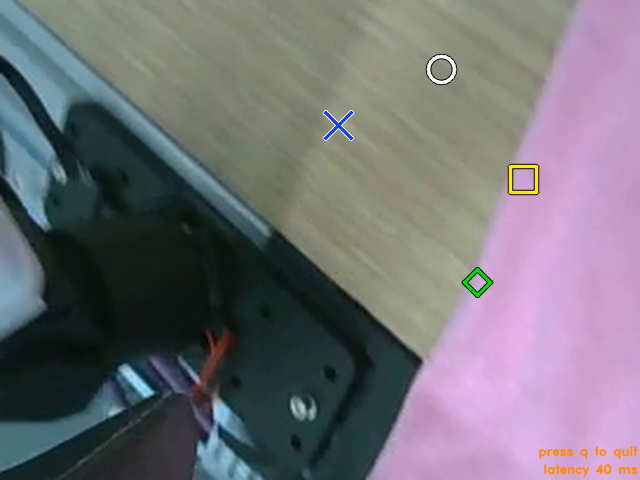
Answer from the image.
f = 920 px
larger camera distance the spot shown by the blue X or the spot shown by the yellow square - the spot shown by the blue X
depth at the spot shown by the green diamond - 0.32 m
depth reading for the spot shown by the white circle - 0.32 m
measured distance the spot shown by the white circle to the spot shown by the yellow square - 0.05 m
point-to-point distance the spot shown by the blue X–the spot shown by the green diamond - 0.08 m
